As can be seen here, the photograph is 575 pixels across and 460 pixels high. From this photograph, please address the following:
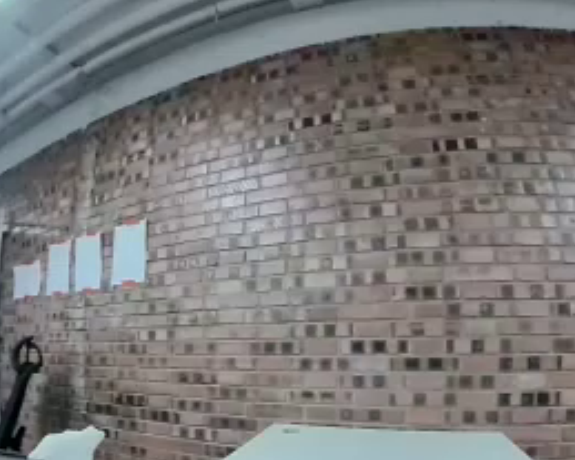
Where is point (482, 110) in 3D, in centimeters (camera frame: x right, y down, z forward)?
(73.9, -49.6, 124.4)

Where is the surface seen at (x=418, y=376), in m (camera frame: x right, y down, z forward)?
(0.449, 0.467, 1.005)

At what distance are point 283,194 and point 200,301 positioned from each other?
543 millimetres

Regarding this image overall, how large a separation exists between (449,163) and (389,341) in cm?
68.3

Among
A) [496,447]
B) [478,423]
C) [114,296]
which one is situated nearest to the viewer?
[496,447]

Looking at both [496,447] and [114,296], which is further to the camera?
[114,296]

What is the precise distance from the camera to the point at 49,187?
6.247ft

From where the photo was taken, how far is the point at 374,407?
3.310ft

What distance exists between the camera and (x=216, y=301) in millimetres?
1309

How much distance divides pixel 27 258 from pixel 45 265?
22.5 centimetres

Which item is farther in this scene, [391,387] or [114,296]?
[114,296]

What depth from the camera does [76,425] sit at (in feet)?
4.404

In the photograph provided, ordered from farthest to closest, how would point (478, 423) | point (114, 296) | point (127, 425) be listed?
point (114, 296) > point (127, 425) > point (478, 423)

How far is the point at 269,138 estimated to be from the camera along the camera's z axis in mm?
1468

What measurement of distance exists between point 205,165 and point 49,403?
1.542m

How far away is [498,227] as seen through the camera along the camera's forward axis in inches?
42.95

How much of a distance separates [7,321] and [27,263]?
426 mm

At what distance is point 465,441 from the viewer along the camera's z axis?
80.1cm

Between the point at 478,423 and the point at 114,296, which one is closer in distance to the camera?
the point at 478,423

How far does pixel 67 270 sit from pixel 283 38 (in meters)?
1.607

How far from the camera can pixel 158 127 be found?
67.09 inches

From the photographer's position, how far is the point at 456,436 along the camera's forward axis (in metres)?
0.856

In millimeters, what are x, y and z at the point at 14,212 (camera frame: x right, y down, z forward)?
(-1870, -242, 1996)
